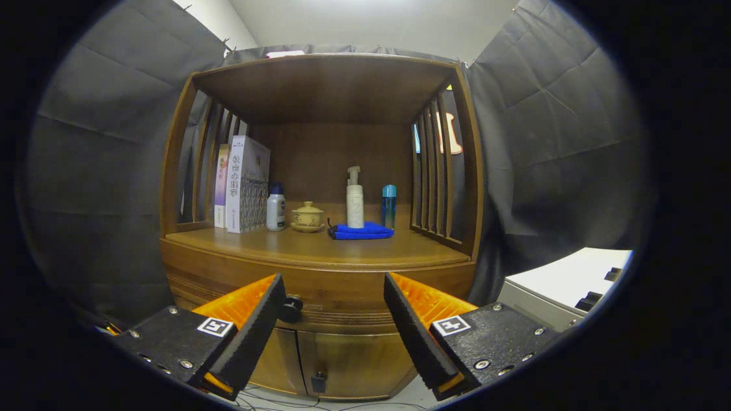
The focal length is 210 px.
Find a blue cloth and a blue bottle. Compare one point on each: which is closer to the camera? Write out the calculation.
Blue cloth: pixel (372, 231), depth: about 45.6 cm
Blue bottle: pixel (389, 190), depth: about 52.0 cm
Depths: 45.6 < 52.0
Answer: blue cloth
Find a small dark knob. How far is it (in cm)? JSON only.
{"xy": [291, 307], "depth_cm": 24.3}
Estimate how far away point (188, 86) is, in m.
0.32
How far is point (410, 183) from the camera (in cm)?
61.8
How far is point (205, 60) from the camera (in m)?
0.92
